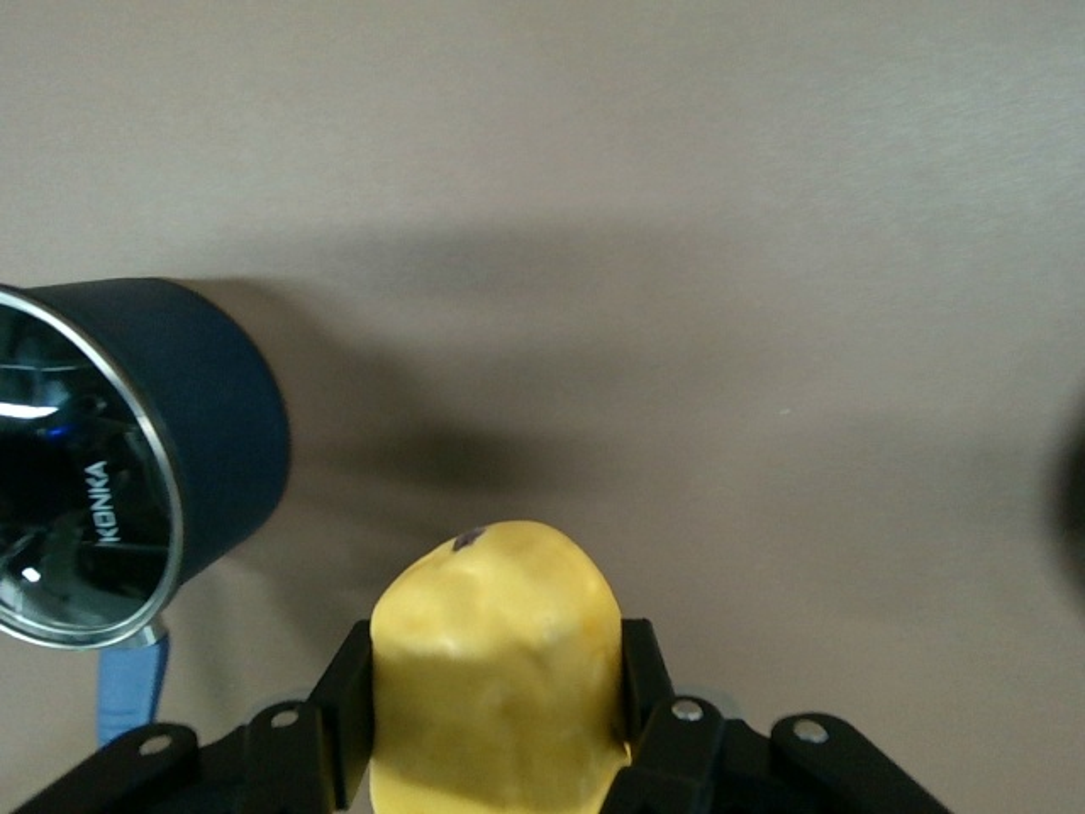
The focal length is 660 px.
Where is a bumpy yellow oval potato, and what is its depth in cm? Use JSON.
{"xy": [495, 635], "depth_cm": 12.5}
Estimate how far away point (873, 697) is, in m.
0.305
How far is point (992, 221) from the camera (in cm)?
24.2
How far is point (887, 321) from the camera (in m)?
0.260
